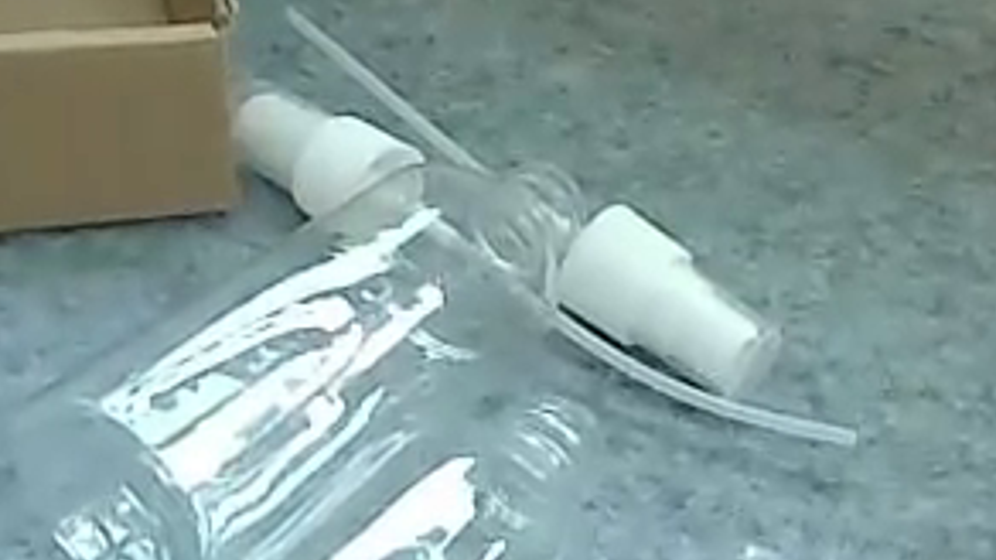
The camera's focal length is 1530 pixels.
Question: Measured side to side, is the bottle near 179,452 larger than 5 cm? Return a boolean.
Answer: False

